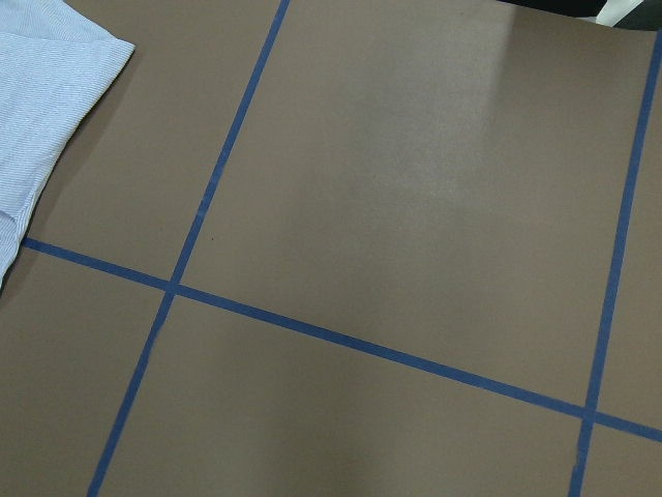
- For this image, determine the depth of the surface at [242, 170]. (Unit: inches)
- 19.4 inches.
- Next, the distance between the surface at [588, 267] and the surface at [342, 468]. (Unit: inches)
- 11.5 inches.
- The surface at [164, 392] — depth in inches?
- 17.5 inches.
